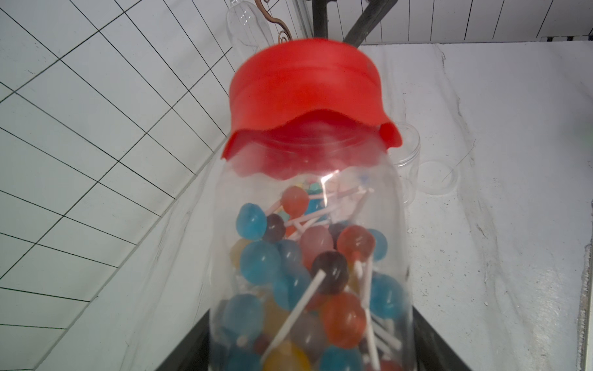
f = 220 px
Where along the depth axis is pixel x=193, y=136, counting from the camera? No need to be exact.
59 centimetres

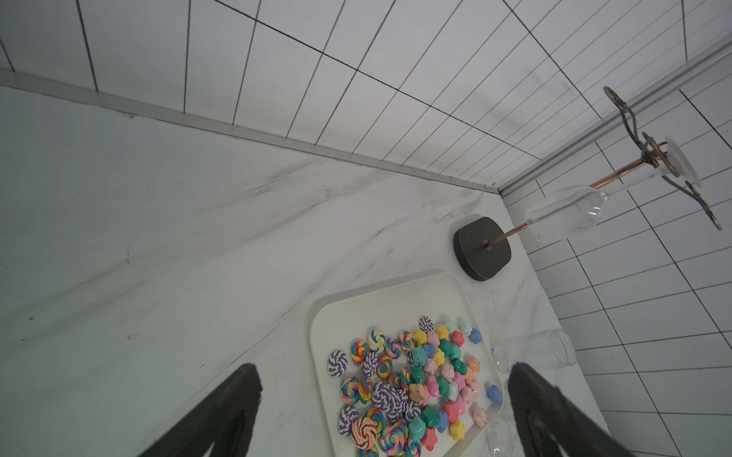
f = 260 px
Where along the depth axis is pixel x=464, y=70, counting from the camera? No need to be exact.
40 centimetres

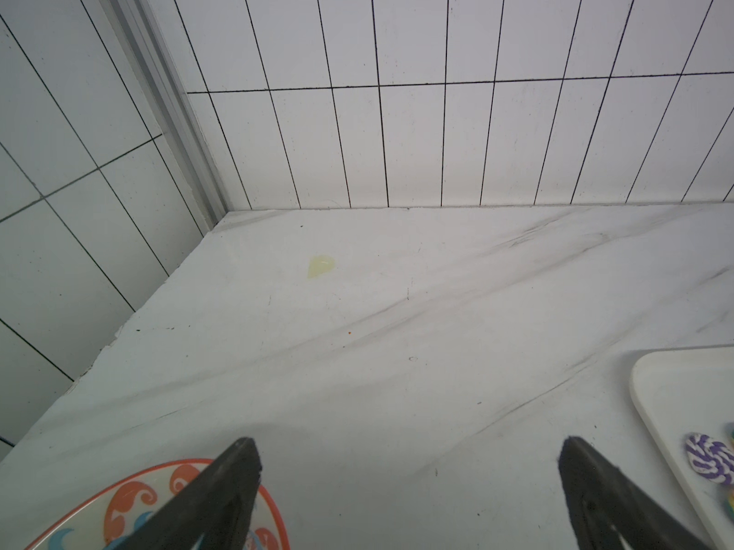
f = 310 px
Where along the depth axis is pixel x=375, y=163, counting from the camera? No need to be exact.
41 centimetres

